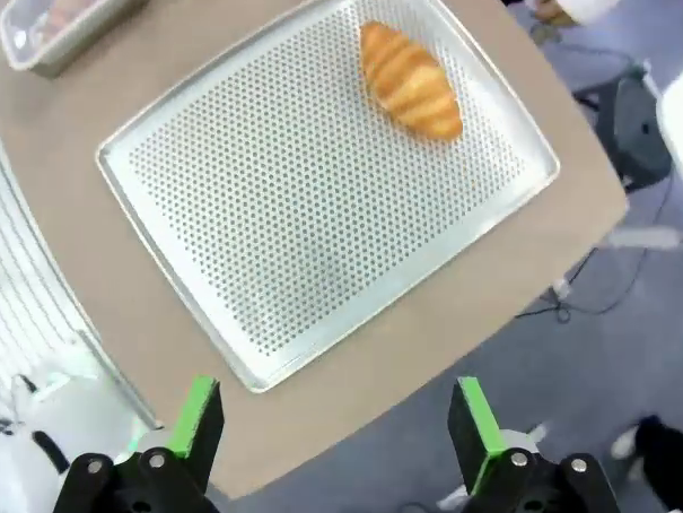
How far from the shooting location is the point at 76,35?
0.333m

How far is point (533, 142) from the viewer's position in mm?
408

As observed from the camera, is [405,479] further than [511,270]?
Yes

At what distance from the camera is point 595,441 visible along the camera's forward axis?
4.611ft

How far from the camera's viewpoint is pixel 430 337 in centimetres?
41.1

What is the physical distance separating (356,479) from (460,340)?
1.173 m

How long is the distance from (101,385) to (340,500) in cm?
115.9

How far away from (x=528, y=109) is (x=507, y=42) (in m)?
0.085

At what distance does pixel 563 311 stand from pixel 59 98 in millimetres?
1568

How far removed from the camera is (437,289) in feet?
1.340

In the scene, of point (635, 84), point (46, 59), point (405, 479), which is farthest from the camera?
point (405, 479)

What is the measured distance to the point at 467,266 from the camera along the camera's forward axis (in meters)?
0.410

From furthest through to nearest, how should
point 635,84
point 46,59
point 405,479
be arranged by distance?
point 405,479, point 635,84, point 46,59

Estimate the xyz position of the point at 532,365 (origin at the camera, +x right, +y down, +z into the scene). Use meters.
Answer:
(0.705, 0.397, 1.361)

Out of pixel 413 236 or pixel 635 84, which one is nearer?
pixel 413 236

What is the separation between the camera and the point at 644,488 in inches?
56.79

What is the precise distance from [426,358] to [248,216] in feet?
0.759

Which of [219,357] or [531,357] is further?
[531,357]

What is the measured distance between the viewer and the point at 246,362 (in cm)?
39.5

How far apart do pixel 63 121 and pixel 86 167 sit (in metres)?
0.071

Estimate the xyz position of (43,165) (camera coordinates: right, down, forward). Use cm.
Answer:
(-34.2, -10.8, 37.5)

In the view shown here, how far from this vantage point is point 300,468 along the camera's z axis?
4.346 feet

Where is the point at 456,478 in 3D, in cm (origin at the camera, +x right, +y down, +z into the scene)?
(44.4, 84.6, 136.5)
